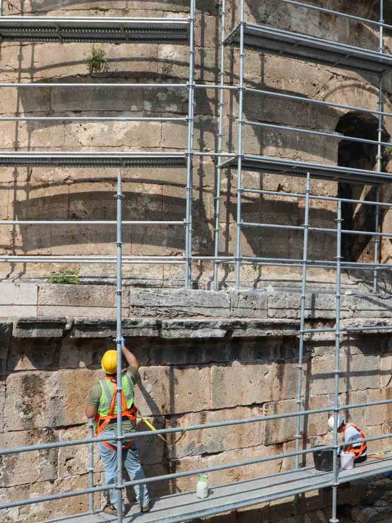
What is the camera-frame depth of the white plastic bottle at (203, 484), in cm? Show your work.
Opposite edges: (202, 473), (202, 498)
Physical span across the line of sight ≈ 23.5 cm
Span in pixels = 498 - 473 = 25 px
Focal length ≈ 560 px
Depth = focal length · physical span / span in pixels = 560 · 23.5 / 25 = 526.4 cm
